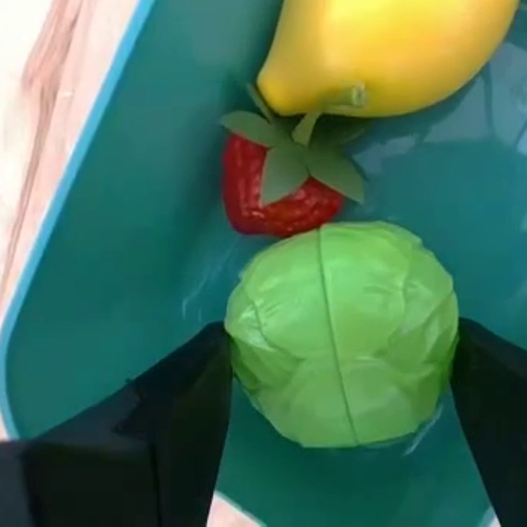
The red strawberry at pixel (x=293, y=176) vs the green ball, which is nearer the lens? green ball
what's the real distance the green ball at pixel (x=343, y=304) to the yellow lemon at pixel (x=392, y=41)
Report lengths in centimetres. 4.8
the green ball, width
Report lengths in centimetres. 4.3
